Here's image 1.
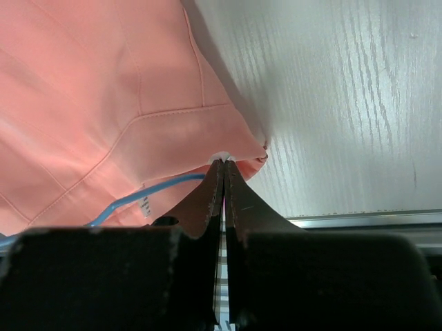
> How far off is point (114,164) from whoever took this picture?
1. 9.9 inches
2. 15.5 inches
1
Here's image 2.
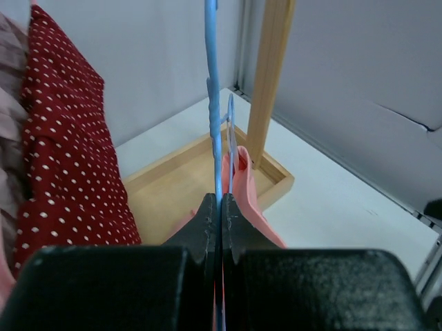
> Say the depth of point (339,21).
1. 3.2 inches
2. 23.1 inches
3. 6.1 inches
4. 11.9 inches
2
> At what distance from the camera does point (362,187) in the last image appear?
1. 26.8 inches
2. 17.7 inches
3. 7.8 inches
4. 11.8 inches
1
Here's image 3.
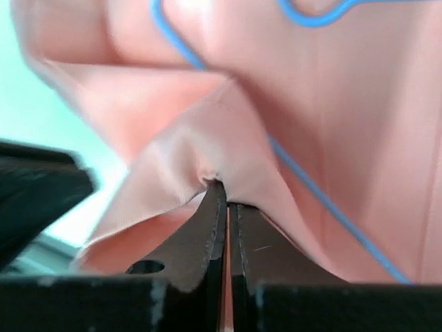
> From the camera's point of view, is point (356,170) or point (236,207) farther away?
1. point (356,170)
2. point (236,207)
1
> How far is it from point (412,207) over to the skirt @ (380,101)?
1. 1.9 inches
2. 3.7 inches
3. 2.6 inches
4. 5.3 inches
1
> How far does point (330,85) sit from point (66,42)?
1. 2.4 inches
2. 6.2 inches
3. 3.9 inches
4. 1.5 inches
2
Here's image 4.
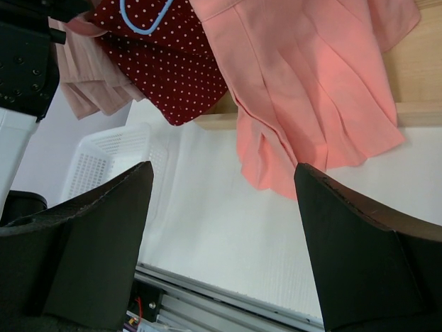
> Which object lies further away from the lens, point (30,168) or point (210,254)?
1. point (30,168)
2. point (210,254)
1
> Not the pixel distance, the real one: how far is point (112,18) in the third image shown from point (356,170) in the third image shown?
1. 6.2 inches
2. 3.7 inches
1
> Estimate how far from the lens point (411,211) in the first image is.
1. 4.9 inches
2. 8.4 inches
2
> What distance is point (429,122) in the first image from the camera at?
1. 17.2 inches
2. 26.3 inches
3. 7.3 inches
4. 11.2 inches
3
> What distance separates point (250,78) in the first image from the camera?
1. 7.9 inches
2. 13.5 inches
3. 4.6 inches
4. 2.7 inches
1
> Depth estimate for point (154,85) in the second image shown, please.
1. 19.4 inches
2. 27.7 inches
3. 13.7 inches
2
